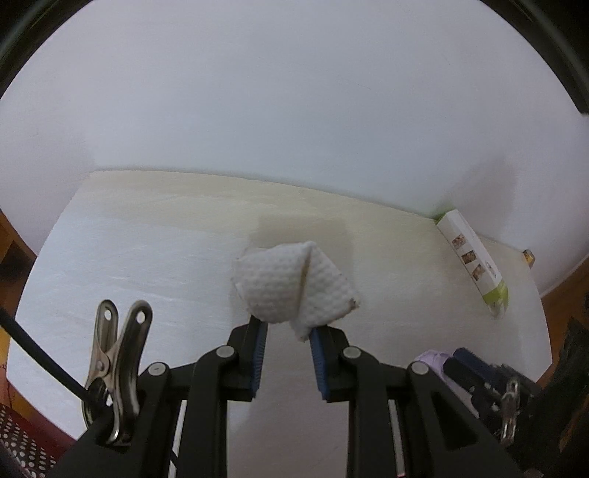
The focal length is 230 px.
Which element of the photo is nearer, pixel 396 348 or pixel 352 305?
pixel 352 305

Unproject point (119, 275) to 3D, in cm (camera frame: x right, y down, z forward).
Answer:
(-18.7, 2.8, 20.1)

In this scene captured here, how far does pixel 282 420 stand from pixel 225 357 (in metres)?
0.14

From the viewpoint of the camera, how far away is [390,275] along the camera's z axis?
10.50 inches

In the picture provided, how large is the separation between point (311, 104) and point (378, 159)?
0.12m

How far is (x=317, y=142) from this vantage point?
27.3 cm

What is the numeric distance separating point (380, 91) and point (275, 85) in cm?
12.5

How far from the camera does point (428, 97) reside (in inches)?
7.66

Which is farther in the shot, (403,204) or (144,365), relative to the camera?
(403,204)

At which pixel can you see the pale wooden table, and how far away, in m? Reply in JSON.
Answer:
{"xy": [147, 239], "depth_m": 0.234}

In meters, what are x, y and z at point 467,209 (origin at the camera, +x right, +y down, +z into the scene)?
(0.356, -0.081, 0.333)

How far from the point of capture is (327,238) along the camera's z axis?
28.2cm

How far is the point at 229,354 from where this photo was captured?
2.89 inches

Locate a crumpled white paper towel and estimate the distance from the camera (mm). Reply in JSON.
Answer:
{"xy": [291, 283], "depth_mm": 91}

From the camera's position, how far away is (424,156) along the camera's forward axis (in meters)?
0.27

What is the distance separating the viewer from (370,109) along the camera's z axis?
0.23 meters

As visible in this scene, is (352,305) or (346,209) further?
(346,209)

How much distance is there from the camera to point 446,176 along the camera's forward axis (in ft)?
0.94

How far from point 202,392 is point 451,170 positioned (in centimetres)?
40.5

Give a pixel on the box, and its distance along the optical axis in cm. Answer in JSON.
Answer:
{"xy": [475, 257], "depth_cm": 28.9}
